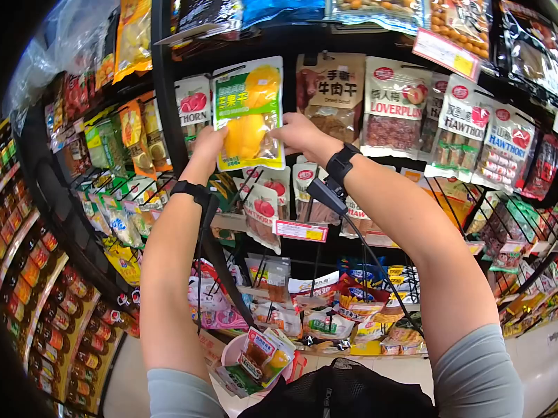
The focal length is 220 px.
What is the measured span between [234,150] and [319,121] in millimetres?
211

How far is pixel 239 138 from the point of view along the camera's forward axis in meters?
0.460

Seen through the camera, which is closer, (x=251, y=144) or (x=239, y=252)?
(x=251, y=144)

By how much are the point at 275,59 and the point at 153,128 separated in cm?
39.3

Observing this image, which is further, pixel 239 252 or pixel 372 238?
pixel 239 252

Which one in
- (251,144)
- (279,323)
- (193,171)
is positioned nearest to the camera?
(193,171)

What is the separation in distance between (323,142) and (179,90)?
0.415 meters

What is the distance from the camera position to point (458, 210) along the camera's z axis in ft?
2.126

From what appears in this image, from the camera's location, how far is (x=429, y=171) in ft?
1.261

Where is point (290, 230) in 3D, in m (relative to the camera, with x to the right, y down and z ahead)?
(0.021, 0.041, 0.402)

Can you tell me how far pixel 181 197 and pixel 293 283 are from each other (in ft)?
1.608

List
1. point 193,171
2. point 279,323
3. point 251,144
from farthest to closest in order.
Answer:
point 279,323 > point 251,144 > point 193,171

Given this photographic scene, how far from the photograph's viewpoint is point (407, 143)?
42.6 cm

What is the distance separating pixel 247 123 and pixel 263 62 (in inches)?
5.65

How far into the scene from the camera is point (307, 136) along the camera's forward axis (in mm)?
322

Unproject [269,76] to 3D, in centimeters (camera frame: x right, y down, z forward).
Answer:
(-2.8, -27.8, 39.1)

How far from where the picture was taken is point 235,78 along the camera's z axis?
415 mm

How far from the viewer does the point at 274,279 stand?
772 mm

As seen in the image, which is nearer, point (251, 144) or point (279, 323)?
point (251, 144)

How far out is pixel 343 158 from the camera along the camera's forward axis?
11.26 inches

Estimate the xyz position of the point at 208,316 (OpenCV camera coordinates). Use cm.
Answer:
(-51.3, 73.4, 130.3)

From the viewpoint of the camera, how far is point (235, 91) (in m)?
0.424

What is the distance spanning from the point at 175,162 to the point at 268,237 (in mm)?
380
